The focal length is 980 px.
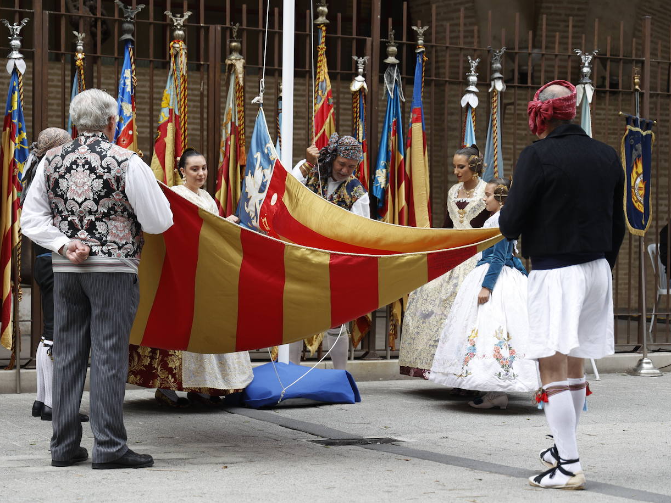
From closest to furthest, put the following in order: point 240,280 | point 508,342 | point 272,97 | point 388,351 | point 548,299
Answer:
1. point 548,299
2. point 240,280
3. point 508,342
4. point 388,351
5. point 272,97

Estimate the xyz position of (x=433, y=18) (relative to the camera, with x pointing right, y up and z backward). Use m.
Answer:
(0.81, 1.92, -8.08)

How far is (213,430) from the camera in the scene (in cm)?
559

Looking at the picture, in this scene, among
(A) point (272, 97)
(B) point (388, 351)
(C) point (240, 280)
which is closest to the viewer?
(C) point (240, 280)

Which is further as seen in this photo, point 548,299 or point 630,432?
point 630,432

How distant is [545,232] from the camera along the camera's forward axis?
14.1 feet

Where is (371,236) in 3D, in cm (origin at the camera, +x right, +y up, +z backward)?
(21, 9, -581)

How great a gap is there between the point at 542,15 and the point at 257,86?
375 centimetres

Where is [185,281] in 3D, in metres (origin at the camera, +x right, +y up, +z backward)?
(-0.78, -0.16, -5.05)

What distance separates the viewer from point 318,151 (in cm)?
704

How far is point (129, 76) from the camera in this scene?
7185 millimetres

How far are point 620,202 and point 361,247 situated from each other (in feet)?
5.75

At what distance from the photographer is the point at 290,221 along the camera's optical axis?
6274 millimetres

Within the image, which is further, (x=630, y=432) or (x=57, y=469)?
(x=630, y=432)

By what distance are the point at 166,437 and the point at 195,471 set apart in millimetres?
984

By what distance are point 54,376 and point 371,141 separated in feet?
13.5

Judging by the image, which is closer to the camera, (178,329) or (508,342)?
(178,329)

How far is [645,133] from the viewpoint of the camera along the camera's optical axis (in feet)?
28.3

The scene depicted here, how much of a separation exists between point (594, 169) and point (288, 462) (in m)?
1.96

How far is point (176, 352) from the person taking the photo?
6.12 metres

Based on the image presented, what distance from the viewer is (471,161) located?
22.7ft

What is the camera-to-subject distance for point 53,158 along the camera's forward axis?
14.8 ft

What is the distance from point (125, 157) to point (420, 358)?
324 cm
